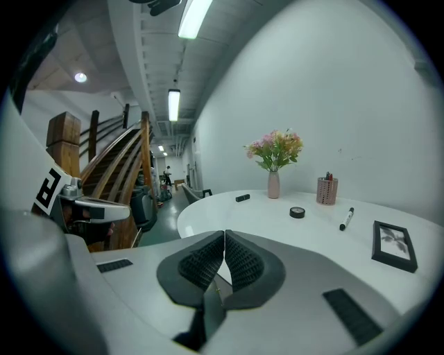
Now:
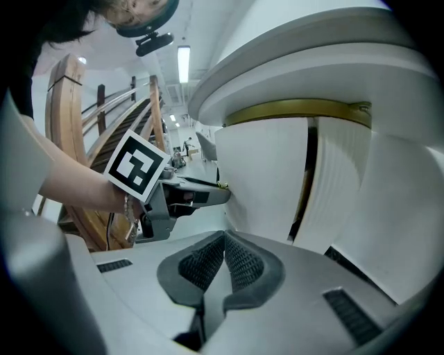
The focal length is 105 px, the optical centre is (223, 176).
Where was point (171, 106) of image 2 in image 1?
[160, 138]
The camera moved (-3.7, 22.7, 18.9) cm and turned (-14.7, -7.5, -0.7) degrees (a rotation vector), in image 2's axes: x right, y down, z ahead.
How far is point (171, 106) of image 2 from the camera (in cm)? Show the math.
In image 1: (160, 138)
Lens distortion: too large to triangulate
Depth by eye ~ 397.5 cm
